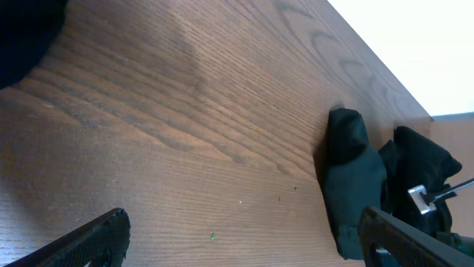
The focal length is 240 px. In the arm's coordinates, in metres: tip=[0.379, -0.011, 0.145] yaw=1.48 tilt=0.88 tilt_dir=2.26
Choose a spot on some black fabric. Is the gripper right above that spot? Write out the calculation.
Black fabric: at (32, 18)
Spot straight below the gripper: (122, 186)
Offset right in the image ≈ -0.072 m
Offset up in the image ≈ 0.118 m
Image right, in the arm's axes = (cos(yaw), sin(yaw)) = (cos(1.48), sin(1.48)) = (0.091, 0.996)
Image up, in the arm's axes = (-sin(yaw), cos(yaw)) = (-0.996, 0.091)
Move = offset right × image right + offset up × image up = -0.072 × (0.091, 0.996) + 0.118 × (-0.996, 0.091) = (-0.124, -0.061) m
Target = tip + move = (0.379, -0.011) + (-0.124, -0.061) = (0.255, -0.072) m
Length of the move = √((-0.124)² + (-0.061)²) = 0.138 m
Lined up (within 0.02 m)? 0.138 ≥ 0.02, so no
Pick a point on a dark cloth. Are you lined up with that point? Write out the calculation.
Dark cloth: at (356, 174)
Spot straight below the gripper: (122, 186)
Offset right in the image ≈ 0.338 m
Offset up in the image ≈ 0.006 m
Image right, in the arm's axes = (cos(yaw), sin(yaw)) = (cos(1.48), sin(1.48)) = (0.091, 0.996)
Image up, in the arm's axes = (-sin(yaw), cos(yaw)) = (-0.996, 0.091)
Move = offset right × image right + offset up × image up = 0.338 × (0.091, 0.996) + 0.006 × (-0.996, 0.091) = (0.025, 0.337) m
Target = tip + move = (0.379, -0.011) + (0.025, 0.337) = (0.404, 0.326) m
Length of the move = √(0.025² + 0.337²) = 0.338 m
Lined up (within 0.02 m)? 0.338 ≥ 0.02, so no
